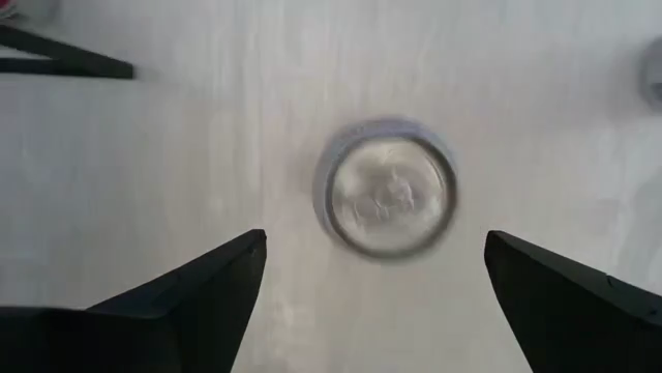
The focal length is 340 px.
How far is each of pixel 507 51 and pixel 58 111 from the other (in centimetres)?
33.8

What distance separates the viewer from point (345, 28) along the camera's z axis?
24.1 centimetres

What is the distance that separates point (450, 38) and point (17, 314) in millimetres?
267

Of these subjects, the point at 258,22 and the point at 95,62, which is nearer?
the point at 95,62

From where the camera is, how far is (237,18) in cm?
24.1

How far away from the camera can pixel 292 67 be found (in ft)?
0.81

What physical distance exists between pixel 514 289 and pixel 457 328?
8.31 inches

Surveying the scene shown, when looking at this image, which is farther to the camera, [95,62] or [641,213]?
[641,213]

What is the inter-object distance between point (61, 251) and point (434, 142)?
30.7 centimetres

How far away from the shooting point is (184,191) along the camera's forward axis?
0.849ft

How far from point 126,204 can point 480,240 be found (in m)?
0.28

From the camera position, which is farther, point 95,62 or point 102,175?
point 102,175

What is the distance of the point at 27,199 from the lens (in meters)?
0.26

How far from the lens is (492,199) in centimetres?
25.7

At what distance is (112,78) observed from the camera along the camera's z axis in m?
0.25

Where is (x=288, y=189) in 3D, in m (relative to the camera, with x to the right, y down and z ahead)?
(-0.035, -0.001, 0.258)

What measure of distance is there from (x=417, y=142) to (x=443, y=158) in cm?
2.3

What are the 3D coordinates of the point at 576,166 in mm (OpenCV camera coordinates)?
(185, -18, 253)

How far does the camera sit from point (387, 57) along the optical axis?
24.4 cm

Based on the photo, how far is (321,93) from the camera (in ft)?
0.81

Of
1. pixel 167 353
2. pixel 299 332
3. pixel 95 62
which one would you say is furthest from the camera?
pixel 299 332

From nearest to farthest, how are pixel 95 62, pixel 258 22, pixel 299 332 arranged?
pixel 95 62 → pixel 258 22 → pixel 299 332

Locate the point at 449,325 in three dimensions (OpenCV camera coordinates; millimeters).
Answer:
(94, 111, 273)
